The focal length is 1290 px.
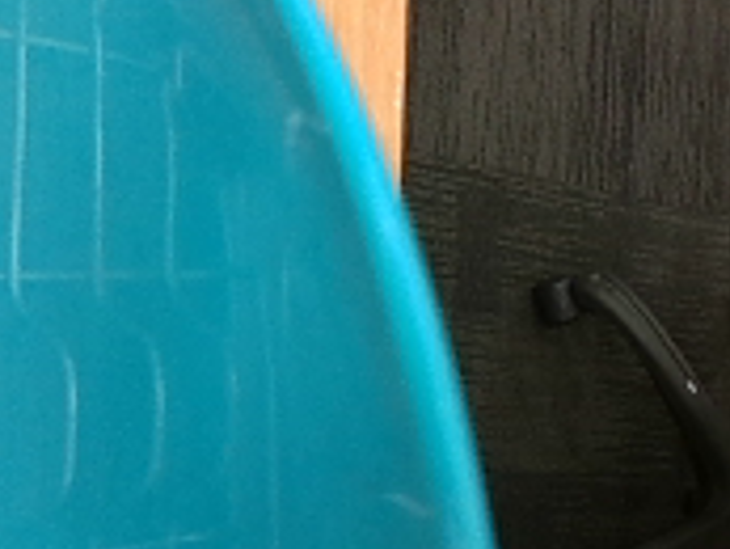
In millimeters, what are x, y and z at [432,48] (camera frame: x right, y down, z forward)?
(75, -251, 1439)

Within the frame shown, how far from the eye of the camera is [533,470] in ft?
4.83

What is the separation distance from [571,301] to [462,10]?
1.154ft

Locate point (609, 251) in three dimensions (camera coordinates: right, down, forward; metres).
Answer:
(0.298, -0.028, 1.564)

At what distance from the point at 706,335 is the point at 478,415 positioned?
38.0cm

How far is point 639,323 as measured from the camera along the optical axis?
1.42m

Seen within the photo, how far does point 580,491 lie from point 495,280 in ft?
0.90

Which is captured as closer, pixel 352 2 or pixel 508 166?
pixel 352 2

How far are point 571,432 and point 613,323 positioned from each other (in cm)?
15.9

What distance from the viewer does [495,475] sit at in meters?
1.44

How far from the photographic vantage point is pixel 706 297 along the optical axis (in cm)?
164.8

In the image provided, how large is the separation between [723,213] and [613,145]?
0.678ft

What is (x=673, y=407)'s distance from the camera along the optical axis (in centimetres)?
142.6

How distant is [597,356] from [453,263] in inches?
9.26

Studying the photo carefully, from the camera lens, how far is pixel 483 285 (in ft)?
4.77

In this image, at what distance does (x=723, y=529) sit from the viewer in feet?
4.65

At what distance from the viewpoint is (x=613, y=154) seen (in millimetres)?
1578

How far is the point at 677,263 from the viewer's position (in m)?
1.62

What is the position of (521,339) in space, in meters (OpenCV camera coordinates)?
(0.180, 0.075, 1.478)
